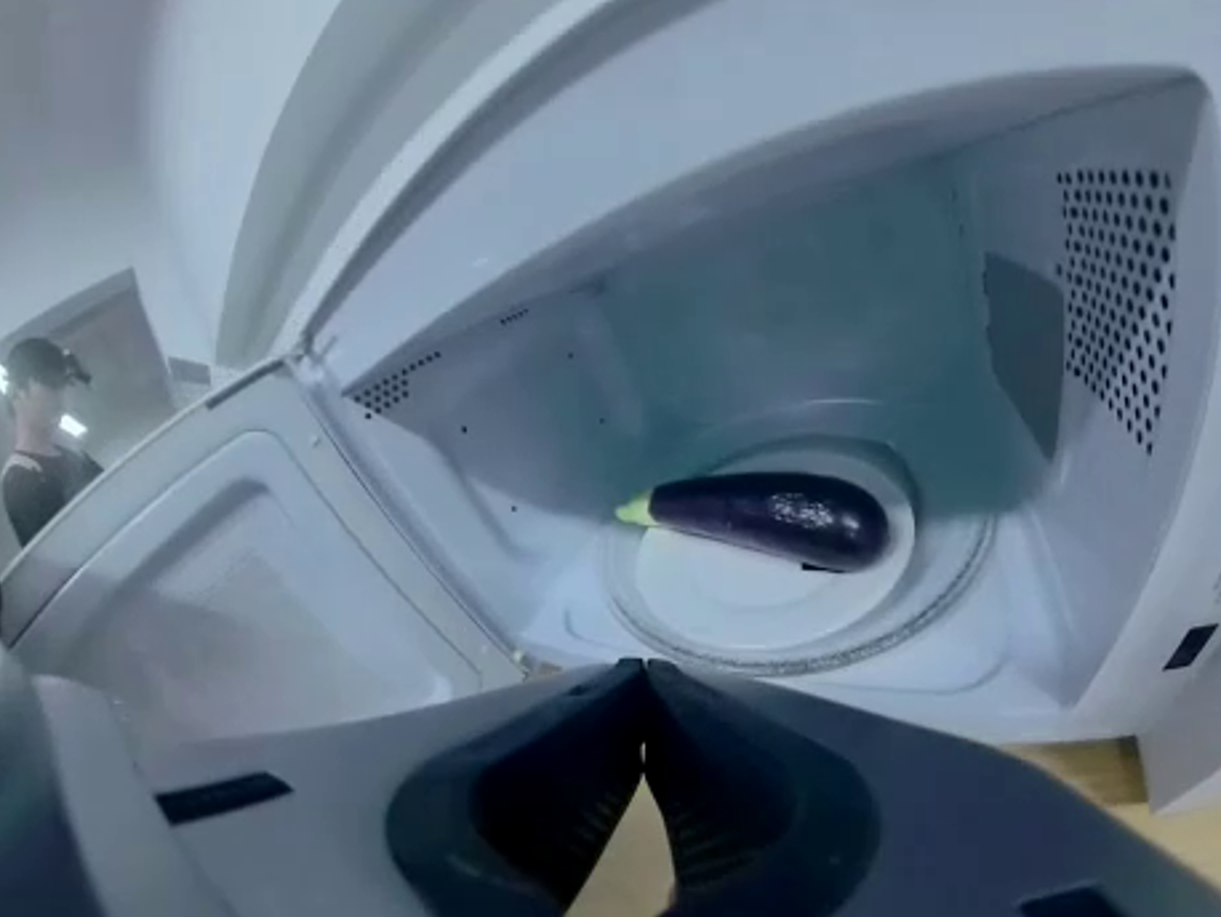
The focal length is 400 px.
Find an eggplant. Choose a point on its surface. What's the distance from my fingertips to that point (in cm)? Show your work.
Where the fingertips would meet: at (617, 648), depth ≈ 10.7 cm
Eggplant: at (769, 518), depth ≈ 19.9 cm
Forward = object depth − fingertip depth = 19.9 − 10.7 = 9.2 cm
Right of the fingertips ≈ 7.1 cm
Down from the fingertips ≈ -2.3 cm
Distance = √(forward² + right² + down²) = √(9.2² + 7.1² + (-2.3)²) = 11.8 cm
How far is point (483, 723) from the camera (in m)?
0.069
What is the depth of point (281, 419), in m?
0.154
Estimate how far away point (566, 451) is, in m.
0.317
